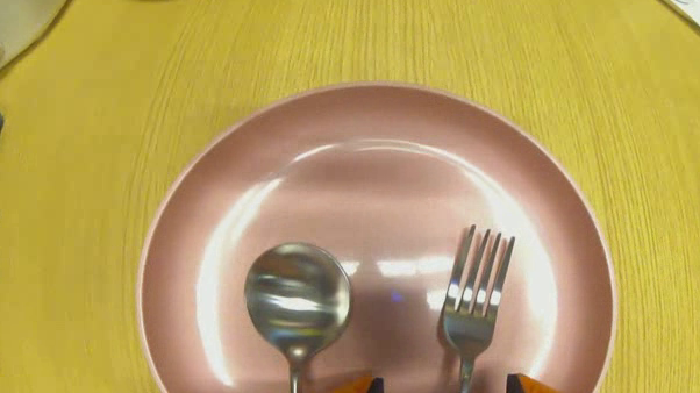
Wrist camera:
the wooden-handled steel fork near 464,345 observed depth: 5.6 inches
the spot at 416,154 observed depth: 6.8 inches
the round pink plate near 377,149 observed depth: 6.8 inches
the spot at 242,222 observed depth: 6.4 inches
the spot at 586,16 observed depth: 9.4 inches
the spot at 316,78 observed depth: 8.0 inches
